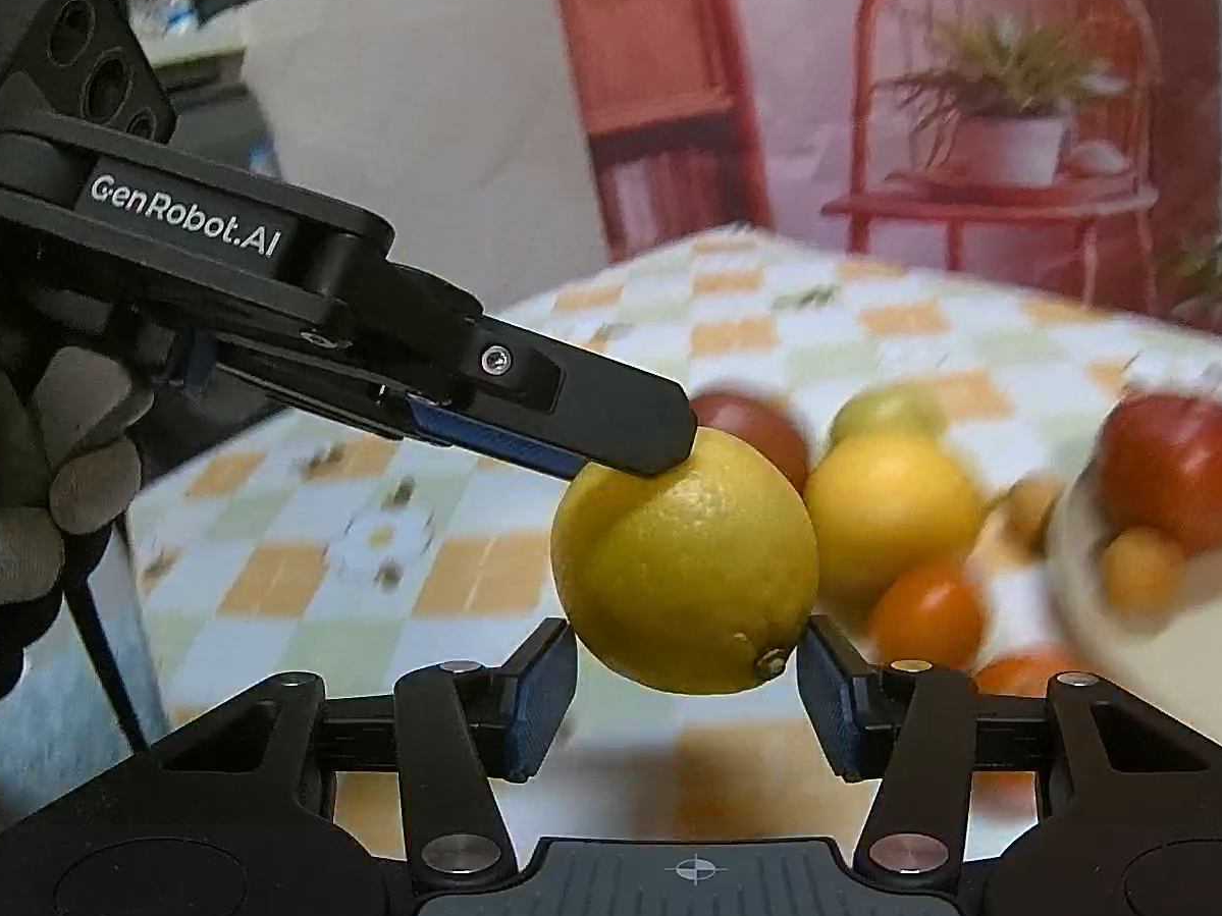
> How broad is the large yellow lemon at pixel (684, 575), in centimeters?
4.9 cm
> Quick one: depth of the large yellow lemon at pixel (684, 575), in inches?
5.1 in
